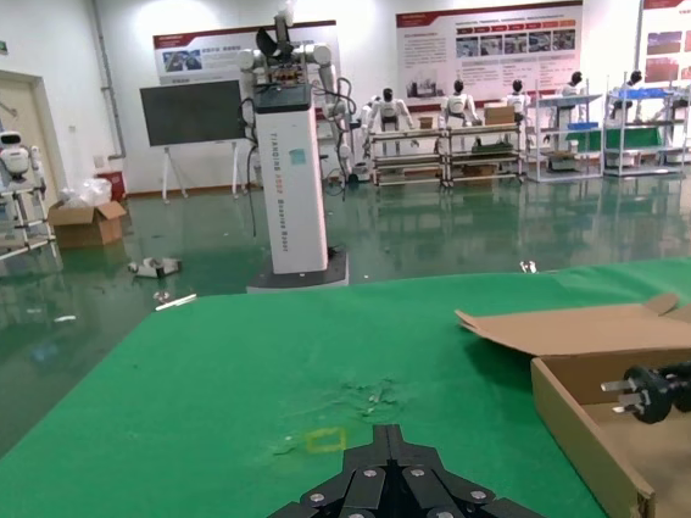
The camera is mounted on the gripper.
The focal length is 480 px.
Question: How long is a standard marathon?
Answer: A standard marathon is about 42.2 kilometres long.

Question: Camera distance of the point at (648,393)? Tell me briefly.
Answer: Around 32.9 cm.

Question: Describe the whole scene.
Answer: A table covered in green cloth fills the foreground, with a dark gripper at the bottom edge and an open cardboard box on the right with a black plug in it. Behind it, a tall white robot stands on a shiny green floor near a dark screen on a stand. Further back are white humanoid robots, shelves and posters on a white wall.

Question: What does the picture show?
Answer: It shows a green-covered table with an open cardboard box holding a black plug, in a large room with several robots in the background.

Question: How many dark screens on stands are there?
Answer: Just one

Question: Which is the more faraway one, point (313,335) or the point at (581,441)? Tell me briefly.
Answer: Point (313,335) is the farther one.

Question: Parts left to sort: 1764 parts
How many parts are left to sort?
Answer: There are 1764 parts left to sort.

